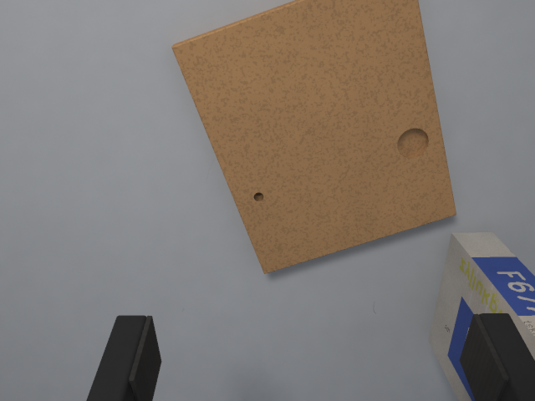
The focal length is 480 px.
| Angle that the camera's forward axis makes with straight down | 26° |
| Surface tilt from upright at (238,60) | 90° |
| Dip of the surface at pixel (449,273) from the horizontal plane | 90° |
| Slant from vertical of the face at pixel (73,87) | 90° |
